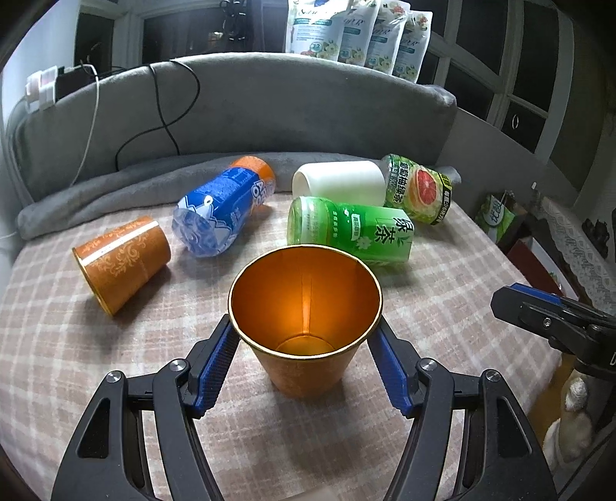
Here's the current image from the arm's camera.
Camera distance of the checked cloth at (442, 308)? A rough figure will do.
approx. 21 centimetres
Determine whether the green tea bottle at (352, 231) is positioned at a distance of less than 8 centimetres from the camera. (yes/no)
no
Does the camera see the white cup at (339, 180) from a shorter distance than the orange cup at (305, 328)? (yes/no)
no
What's the distance to the blue bottle at (221, 210) from the camera position? A rough figure will do.
approx. 19 centimetres
